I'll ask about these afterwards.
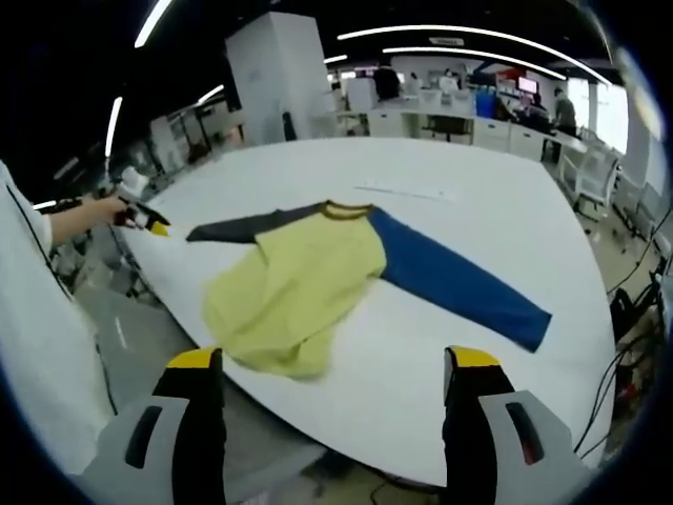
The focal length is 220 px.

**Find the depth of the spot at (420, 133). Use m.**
2.67 m

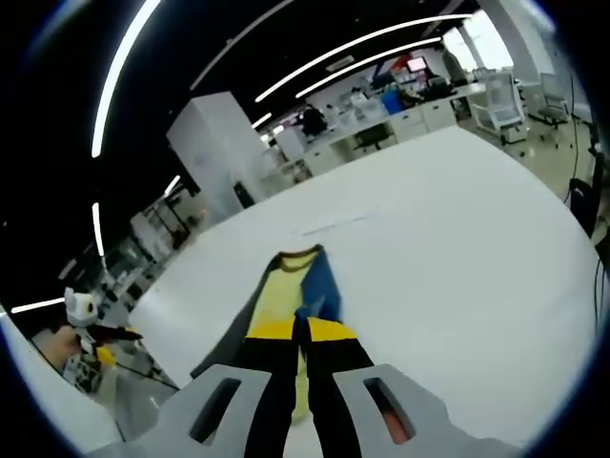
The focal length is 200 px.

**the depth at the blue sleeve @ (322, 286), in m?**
0.39 m

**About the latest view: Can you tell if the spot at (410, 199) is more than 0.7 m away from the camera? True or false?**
false

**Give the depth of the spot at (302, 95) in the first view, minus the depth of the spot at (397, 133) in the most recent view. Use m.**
0.53 m

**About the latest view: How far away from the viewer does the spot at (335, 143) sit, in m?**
2.50 m

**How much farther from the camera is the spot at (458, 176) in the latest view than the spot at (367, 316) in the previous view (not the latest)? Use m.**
0.10 m

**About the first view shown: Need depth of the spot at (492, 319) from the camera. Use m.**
0.26 m

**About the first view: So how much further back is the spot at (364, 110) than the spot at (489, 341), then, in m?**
1.92 m

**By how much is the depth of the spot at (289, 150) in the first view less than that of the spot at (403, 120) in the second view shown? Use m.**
0.58 m

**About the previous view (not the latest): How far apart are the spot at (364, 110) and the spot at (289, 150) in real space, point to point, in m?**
1.53 m

